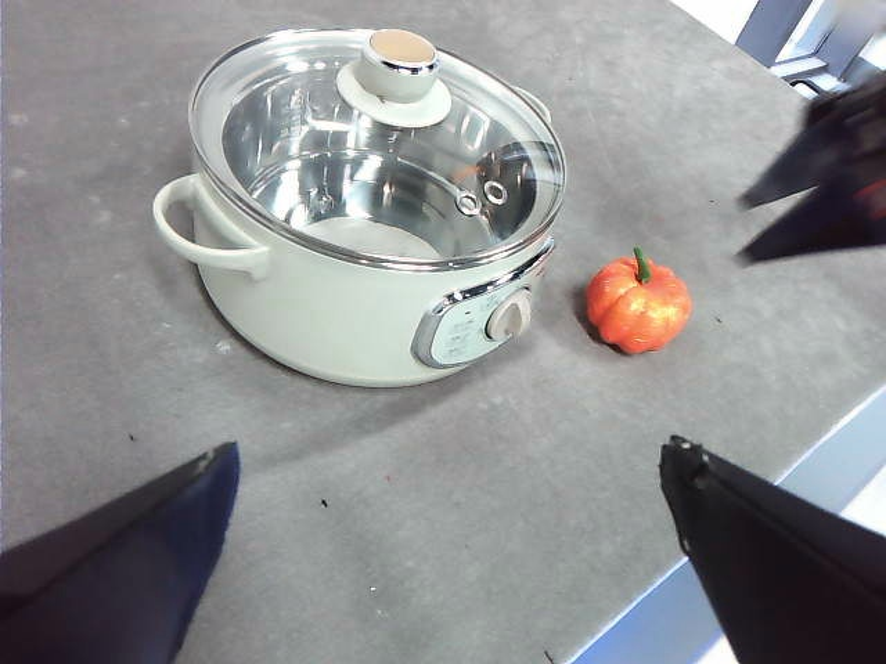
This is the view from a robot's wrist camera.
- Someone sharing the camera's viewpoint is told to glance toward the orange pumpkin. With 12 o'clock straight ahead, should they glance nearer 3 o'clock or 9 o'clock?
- 3 o'clock
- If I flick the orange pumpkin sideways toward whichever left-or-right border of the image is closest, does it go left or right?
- right
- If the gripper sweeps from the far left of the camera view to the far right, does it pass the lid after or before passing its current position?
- before
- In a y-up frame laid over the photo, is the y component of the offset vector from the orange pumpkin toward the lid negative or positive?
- positive
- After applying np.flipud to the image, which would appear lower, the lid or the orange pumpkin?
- the lid
